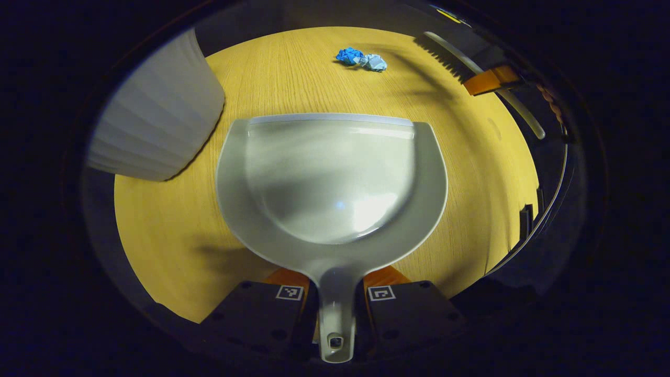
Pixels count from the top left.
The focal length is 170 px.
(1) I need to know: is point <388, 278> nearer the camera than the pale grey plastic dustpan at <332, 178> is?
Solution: yep
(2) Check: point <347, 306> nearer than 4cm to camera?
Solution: nope
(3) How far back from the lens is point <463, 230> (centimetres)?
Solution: 15.6
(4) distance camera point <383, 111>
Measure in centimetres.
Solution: 16.1
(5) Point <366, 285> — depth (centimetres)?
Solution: 8.2
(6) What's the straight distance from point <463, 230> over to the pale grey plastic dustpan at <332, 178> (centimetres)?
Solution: 17.3
